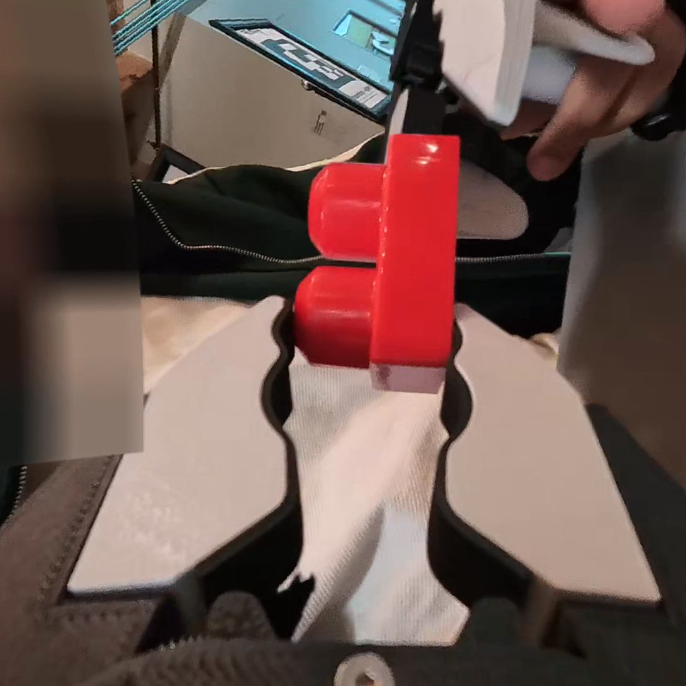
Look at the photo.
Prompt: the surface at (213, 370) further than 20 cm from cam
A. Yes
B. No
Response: B

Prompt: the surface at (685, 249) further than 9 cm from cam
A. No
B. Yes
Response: B

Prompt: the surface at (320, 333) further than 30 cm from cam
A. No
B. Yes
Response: A

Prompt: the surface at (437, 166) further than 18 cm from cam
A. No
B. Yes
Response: A

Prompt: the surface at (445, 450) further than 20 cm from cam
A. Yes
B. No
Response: B

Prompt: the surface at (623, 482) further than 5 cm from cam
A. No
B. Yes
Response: B

